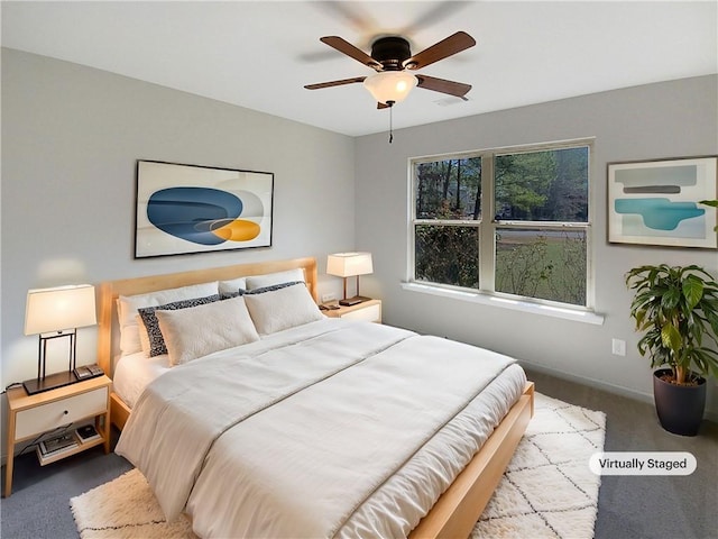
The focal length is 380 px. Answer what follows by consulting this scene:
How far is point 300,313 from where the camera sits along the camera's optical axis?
10.7 ft

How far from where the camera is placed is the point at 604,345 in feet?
10.5

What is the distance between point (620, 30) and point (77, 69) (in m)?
3.33

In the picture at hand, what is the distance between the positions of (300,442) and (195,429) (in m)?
0.52

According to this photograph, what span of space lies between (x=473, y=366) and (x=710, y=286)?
5.83 feet

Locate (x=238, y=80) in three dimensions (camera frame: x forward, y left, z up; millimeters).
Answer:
(2822, 898, 1408)

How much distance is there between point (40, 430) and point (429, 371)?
7.50ft

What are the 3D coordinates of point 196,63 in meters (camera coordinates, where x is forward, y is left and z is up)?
(2.52, 1.08, 1.37)

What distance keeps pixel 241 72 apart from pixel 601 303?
336cm

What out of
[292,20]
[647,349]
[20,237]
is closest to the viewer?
[292,20]

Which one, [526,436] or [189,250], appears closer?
[526,436]

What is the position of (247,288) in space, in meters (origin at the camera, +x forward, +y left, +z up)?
(3.45, 1.02, -0.17)

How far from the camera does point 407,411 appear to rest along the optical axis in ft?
6.13

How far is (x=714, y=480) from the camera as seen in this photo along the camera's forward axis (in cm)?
216

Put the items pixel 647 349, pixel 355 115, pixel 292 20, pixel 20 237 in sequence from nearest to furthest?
pixel 292 20 < pixel 20 237 < pixel 647 349 < pixel 355 115

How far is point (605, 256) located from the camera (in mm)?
3137

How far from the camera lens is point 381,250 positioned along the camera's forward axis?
15.4ft

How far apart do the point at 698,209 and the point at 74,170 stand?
14.3 ft

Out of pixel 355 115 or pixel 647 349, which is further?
pixel 355 115

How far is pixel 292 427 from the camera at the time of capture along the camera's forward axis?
1.71 metres

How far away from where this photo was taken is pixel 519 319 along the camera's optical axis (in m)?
3.67

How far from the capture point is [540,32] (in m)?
2.07

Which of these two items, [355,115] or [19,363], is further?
[355,115]
